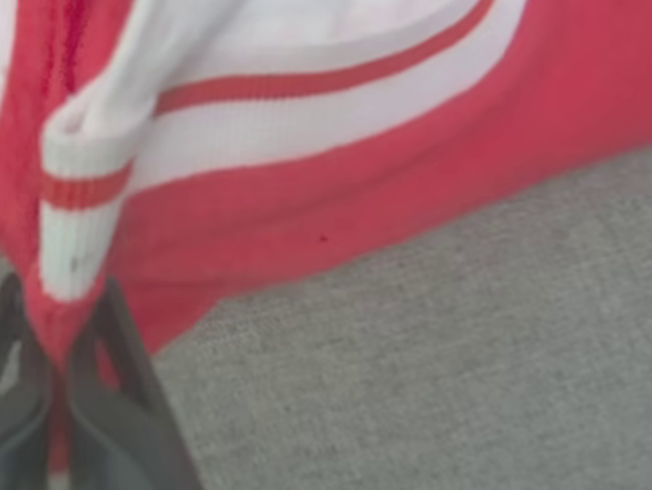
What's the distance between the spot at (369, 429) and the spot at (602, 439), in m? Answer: 0.047 metres
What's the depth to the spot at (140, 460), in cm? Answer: 7.0 centimetres
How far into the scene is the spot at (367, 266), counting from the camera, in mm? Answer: 161 millimetres
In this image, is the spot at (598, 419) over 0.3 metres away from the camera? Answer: nope
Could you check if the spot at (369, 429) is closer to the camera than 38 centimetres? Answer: yep
